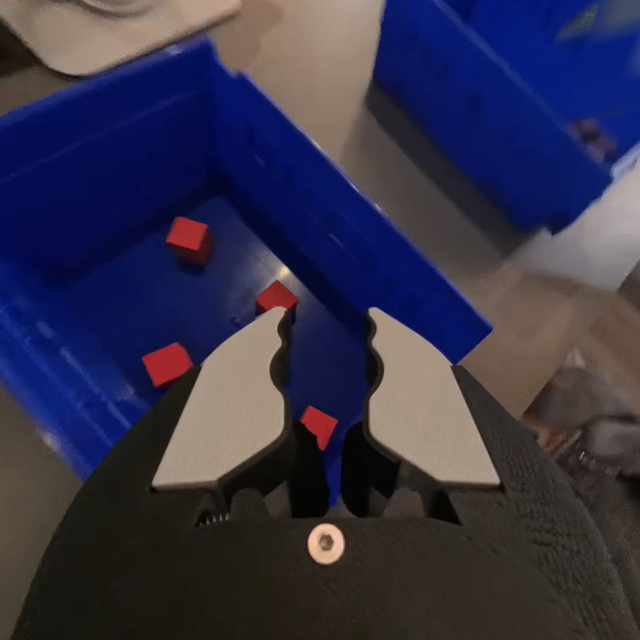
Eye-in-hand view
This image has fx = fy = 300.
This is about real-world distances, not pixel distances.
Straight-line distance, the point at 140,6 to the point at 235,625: 20.2 in.
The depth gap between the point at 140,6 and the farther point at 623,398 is 3.3 in.
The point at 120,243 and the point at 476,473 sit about 12.3 in from each other.
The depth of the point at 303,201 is 9.8 in.
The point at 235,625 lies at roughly 1.6 in from the camera.
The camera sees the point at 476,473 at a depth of 2.4 in.
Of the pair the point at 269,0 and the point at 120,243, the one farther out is the point at 269,0.
